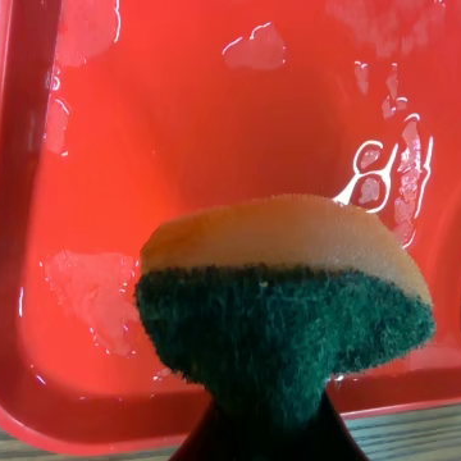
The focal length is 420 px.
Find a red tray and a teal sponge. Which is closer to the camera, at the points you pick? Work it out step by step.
Red tray: pixel (177, 106), depth ≈ 13.9 cm
Teal sponge: pixel (256, 328), depth ≈ 6.4 cm
Compare the depths: 6.4 < 13.9
Closer to the camera: teal sponge
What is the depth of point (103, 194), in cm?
13.7
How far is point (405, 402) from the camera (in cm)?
23.3
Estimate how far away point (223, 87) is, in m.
0.143
